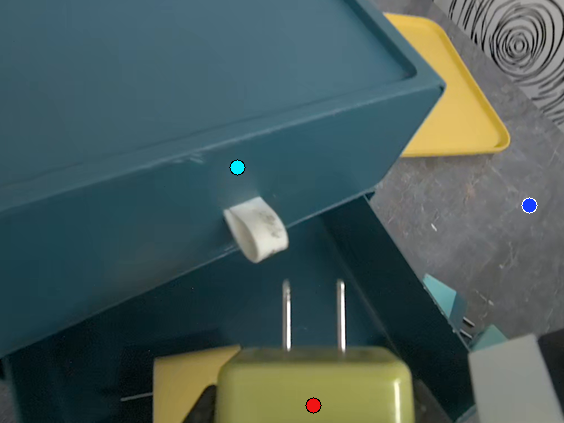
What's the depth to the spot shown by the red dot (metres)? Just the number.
0.076

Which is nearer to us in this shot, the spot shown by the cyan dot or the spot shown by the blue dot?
spot shown by the cyan dot

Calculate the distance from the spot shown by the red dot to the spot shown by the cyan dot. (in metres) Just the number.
0.071

